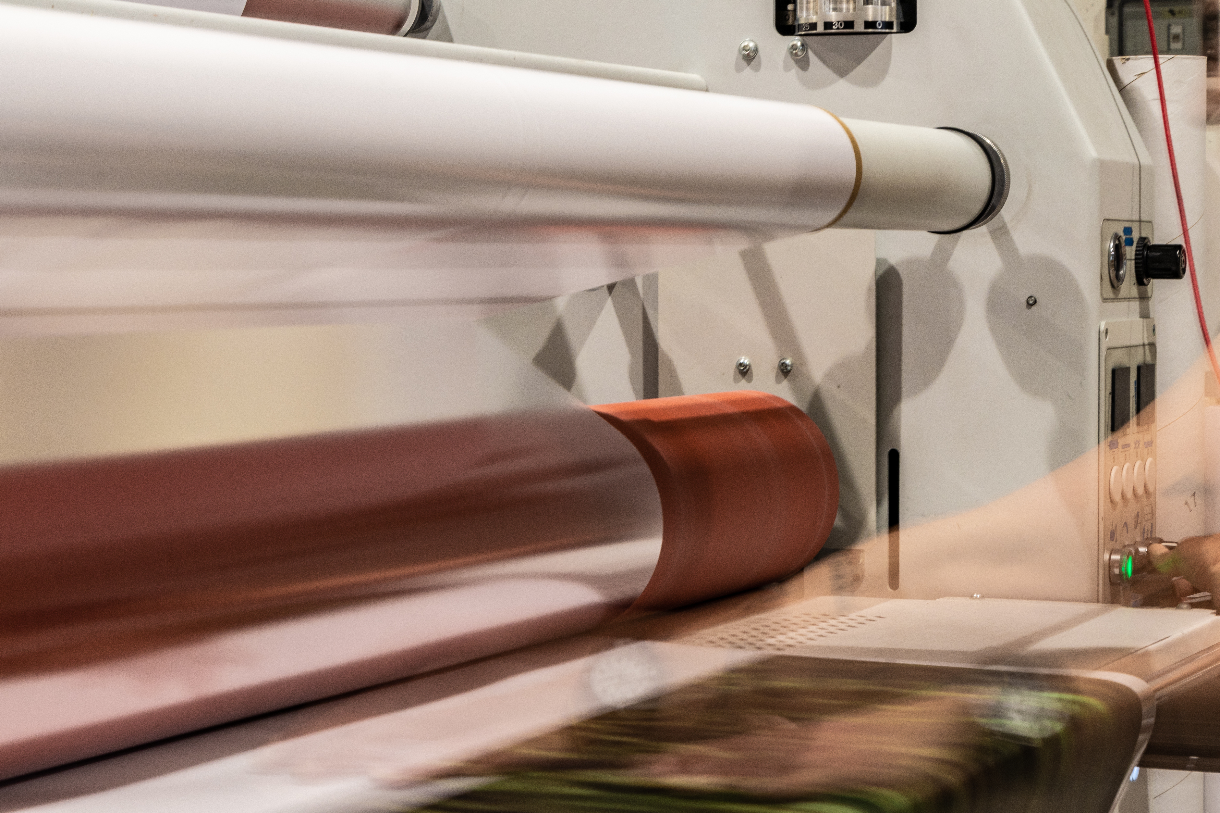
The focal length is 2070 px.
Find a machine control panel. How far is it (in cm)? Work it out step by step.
Pixel: (1127, 444)
Edges: (1122, 602), (1130, 320)
Apparent size = √((1130 − 1122)² + (602 − 320)²) = 282 px
Physical size ≈ 20.5 cm
Distance = focal length × physical size / apparent size = 2070 × 20.5 / 282 = 150.5 cm
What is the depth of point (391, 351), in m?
1.156
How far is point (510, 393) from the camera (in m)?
1.230
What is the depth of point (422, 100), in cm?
100.7
